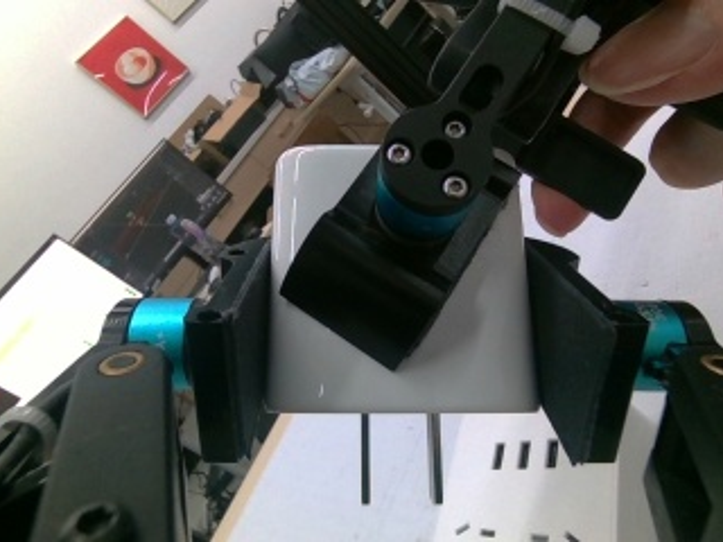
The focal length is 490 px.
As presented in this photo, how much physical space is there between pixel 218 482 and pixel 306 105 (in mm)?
1771

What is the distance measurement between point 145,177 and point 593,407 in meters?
1.879

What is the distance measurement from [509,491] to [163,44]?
3.453m

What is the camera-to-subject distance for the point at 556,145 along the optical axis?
0.128 m

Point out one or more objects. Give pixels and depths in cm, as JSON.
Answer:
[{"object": "white charger", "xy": [459, 362], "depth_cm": 8.3}]

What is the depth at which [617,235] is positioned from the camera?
302 mm

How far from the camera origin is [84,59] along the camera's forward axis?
2825mm

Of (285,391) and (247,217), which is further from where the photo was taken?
(247,217)

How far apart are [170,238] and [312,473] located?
1535mm

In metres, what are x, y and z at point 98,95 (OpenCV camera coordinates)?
(-1.555, -1.035, 2.845)

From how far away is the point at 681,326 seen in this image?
0.235ft

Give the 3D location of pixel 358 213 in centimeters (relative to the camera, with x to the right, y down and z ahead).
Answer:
(-0.1, -1.0, 8.5)

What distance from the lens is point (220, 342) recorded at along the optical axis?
0.069 m

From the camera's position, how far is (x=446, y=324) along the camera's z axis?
85 mm

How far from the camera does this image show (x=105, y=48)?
287.9cm

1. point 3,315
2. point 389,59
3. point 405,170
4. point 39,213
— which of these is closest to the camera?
point 405,170

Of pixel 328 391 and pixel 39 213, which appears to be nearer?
pixel 328 391

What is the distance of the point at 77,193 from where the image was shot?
276.2 cm
